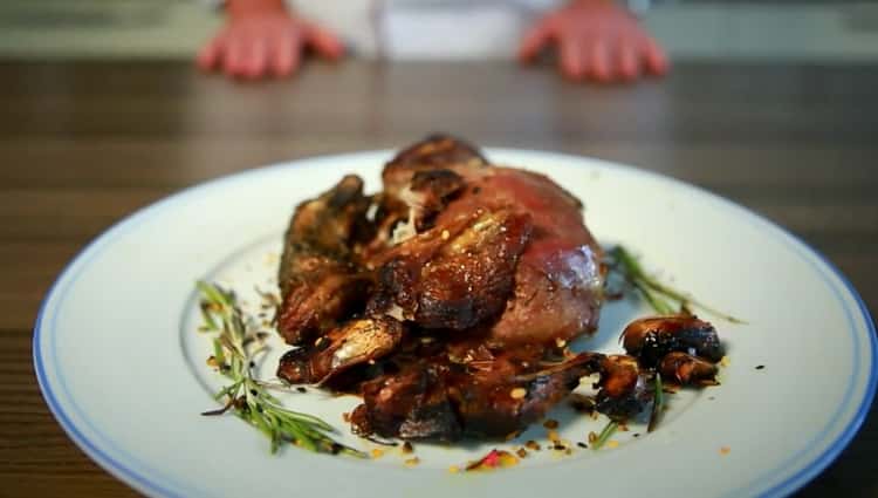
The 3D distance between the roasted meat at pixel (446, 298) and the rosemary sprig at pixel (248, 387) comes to 3 inches.
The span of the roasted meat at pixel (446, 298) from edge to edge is 5 inches.
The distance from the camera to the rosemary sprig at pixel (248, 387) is 20 inches.
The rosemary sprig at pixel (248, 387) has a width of 1 inch.
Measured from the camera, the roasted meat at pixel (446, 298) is 20 inches away.
